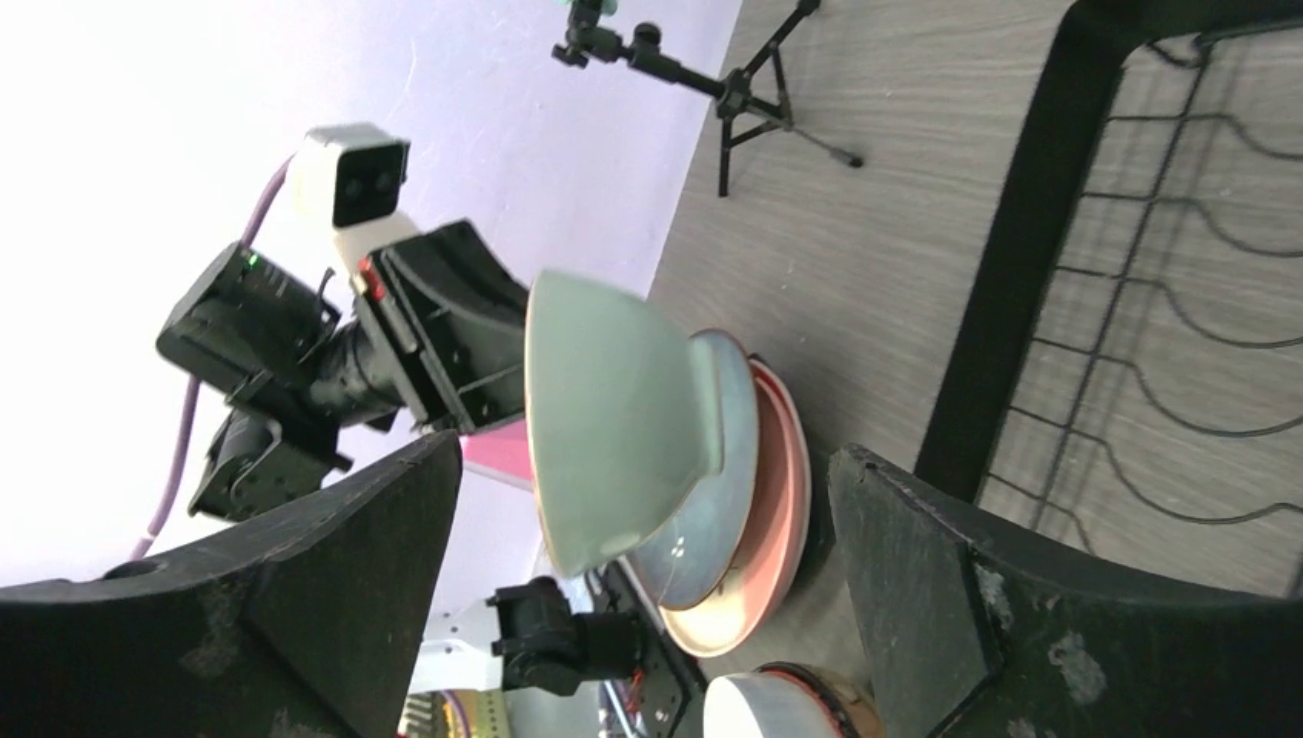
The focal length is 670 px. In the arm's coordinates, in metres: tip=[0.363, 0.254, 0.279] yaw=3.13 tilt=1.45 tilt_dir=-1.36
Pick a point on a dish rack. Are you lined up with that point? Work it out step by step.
Dish rack: at (1114, 431)
Going straight down, the gripper lands at: (1184, 545)
Gap right in the picture ≈ -0.012 m
Gap up in the picture ≈ 0.050 m
Picture right, in the arm's axes = (cos(yaw), sin(yaw)) = (cos(3.13), sin(3.13)) = (-1.000, 0.012)
Picture up, in the arm's axes = (-sin(yaw), cos(yaw)) = (-0.012, -1.000)
Move = gap right * picture right + gap up * picture up = -0.012 * (-1.000, 0.012) + 0.050 * (-0.012, -1.000) = (0.011, -0.050) m
Target = tip + move = (0.363, 0.254) + (0.011, -0.050) = (0.374, 0.204) m
Distance to move = sqrt(0.011^2 + (-0.050)^2) = 0.051 m
Lined up (within 0.02 m)? 0.051 >= 0.02, so no
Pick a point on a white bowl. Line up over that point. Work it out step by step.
White bowl: at (758, 706)
Going straight down, the gripper lands at: (1184, 545)
Gap right in the picture ≈ -0.178 m
Gap up in the picture ≈ -0.061 m
Picture right, in the arm's axes = (cos(yaw), sin(yaw)) = (cos(3.13), sin(3.13)) = (-1.000, 0.012)
Picture up, in the arm's axes = (-sin(yaw), cos(yaw)) = (-0.012, -1.000)
Move = gap right * picture right + gap up * picture up = -0.178 * (-1.000, 0.012) + (-0.061) * (-0.012, -1.000) = (0.179, 0.059) m
Target = tip + move = (0.363, 0.254) + (0.179, 0.059) = (0.542, 0.313) m
Distance to move = sqrt(0.179^2 + 0.059^2) = 0.188 m
Lined up before the move (within 0.02 m)? 0.188 >= 0.02, so no
